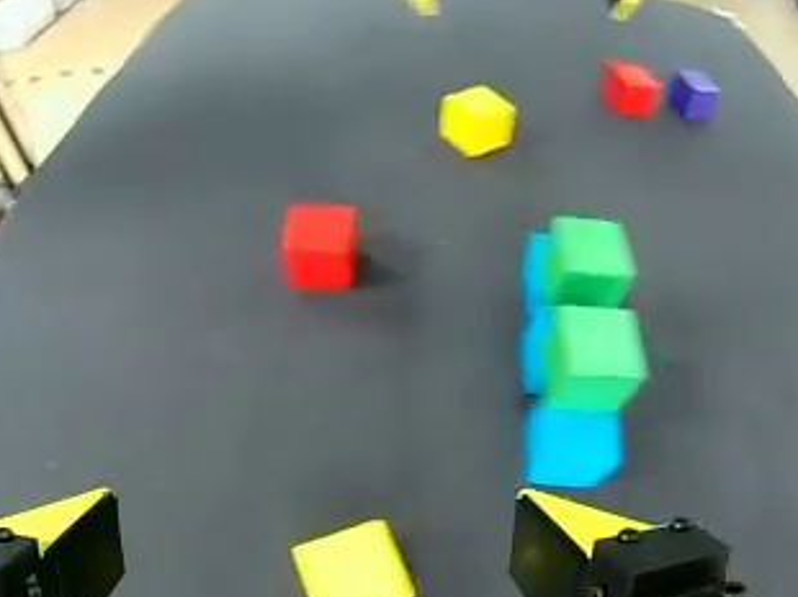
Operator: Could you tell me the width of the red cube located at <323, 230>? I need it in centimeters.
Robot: 3.4 centimeters
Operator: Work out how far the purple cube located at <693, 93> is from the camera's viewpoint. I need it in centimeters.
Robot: 33.3 centimeters
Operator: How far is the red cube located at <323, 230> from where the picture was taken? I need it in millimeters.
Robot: 255 millimeters
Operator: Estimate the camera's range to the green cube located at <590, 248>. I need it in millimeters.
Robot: 203 millimeters
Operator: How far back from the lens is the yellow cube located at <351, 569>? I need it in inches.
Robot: 6.4 inches
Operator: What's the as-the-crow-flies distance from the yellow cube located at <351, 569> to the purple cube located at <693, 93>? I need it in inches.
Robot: 16.2 inches
